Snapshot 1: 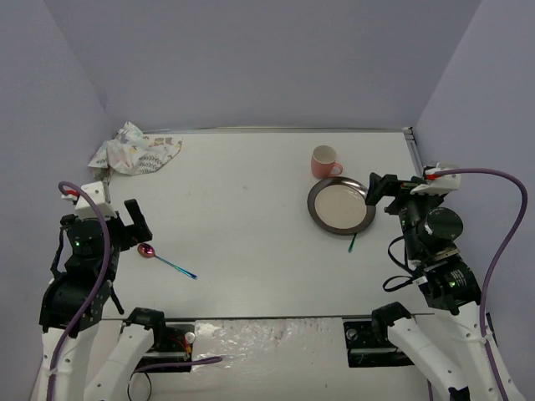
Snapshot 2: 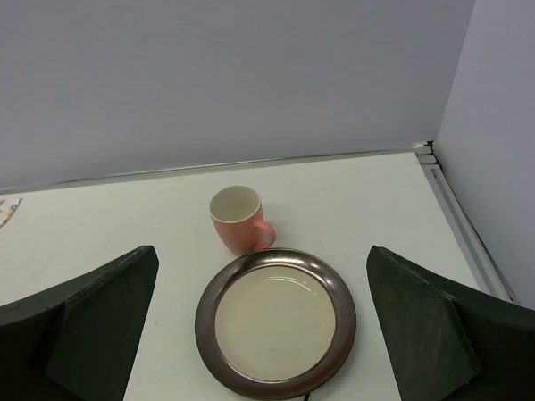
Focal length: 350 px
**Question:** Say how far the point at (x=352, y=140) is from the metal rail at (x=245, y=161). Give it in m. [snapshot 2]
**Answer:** 0.235 m

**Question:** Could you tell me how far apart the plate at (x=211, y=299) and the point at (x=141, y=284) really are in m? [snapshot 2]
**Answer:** 0.404 m

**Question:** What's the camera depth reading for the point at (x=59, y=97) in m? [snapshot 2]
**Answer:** 0.650 m

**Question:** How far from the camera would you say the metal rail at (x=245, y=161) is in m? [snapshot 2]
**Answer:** 0.773 m

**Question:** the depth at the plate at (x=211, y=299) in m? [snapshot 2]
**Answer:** 0.516 m

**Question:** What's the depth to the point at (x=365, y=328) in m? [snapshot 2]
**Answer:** 0.487 m

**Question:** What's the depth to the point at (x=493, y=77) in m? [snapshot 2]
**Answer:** 0.530 m

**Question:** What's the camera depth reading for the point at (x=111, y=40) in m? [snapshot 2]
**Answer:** 0.575 m

